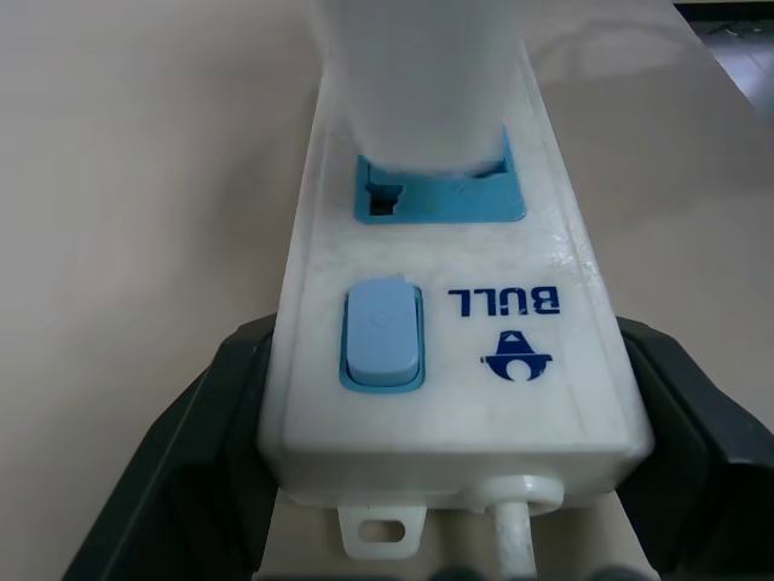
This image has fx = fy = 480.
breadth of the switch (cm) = 1.1
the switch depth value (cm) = 7.5
